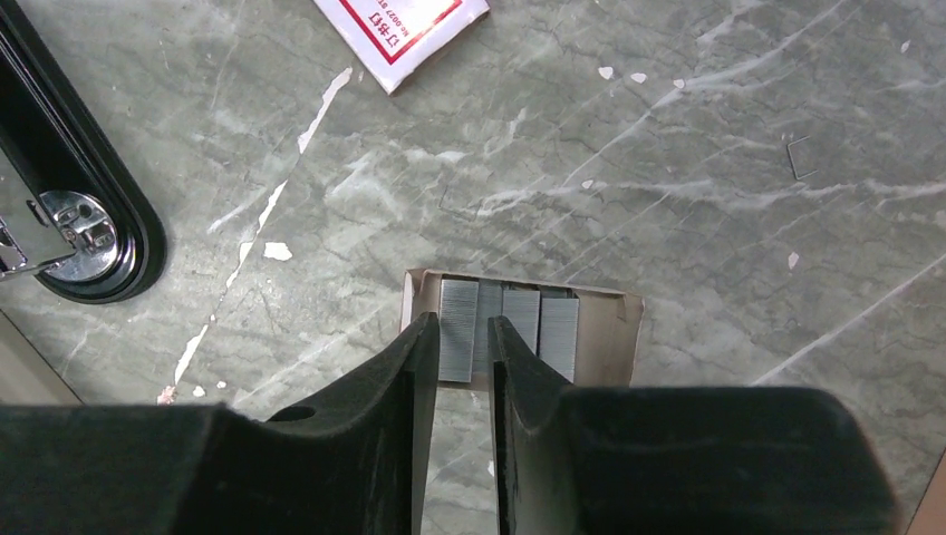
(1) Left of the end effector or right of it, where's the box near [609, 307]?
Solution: Right!
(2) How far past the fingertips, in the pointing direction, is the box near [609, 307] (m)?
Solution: The box near [609, 307] is 0.014 m ahead.
